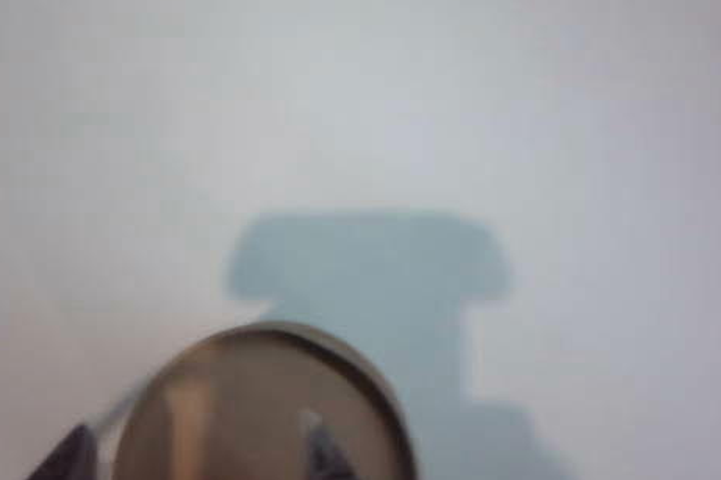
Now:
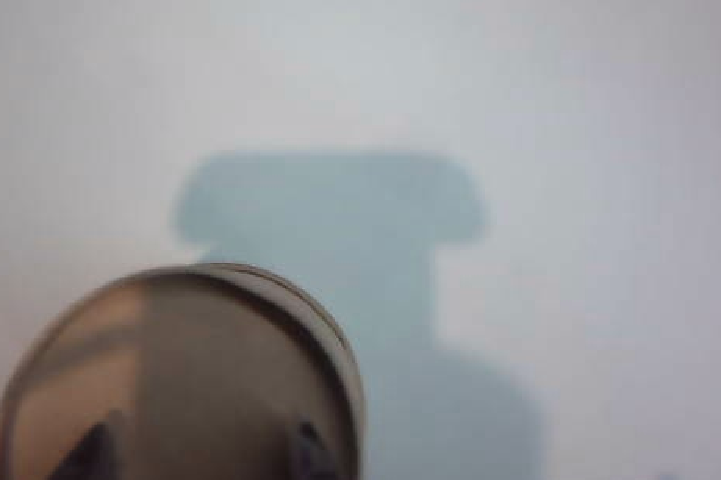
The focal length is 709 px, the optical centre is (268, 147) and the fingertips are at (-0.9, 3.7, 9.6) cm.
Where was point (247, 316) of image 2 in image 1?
[322, 370]
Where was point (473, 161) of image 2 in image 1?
[497, 226]
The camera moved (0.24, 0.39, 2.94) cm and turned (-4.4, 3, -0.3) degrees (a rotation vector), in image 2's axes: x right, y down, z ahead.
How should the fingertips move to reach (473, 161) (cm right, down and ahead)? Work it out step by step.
Same point in image 1: (497, 226)
Lens distortion: small
Corrected for the turn = (497, 226) rotated by (4.4, -3, 0.3) degrees = (455, 172)
Shift in x = 455 - 473 = -18 px
Pixels from centre = 455 - 268 = 187 px
Depth = (focal length × move right - pixels from centre × move ahead) / shift = (709 × 0.24 - 187 × 2.94) / (-18) = (170.16 - 549.78) / (-18) = -379.62 / (-18) = 21.1 cm
Right of the camera = (x - centre x) × depth / focal length = (473 - 268) × 21.1 / 709 = 6.1 cm
Down from the camera = (y - centre y) × depth / focal length = (161 - 147) × 21.1 / 709 = 0.4 cm
From the fingertips = (right, down, depth) - fingertips = (6.1, 0.4, 21.1) - (-0.9, 3.7, 9.6) = (7.0, -3.3, 11.5) cm
Is that point where the fingertips would close? no
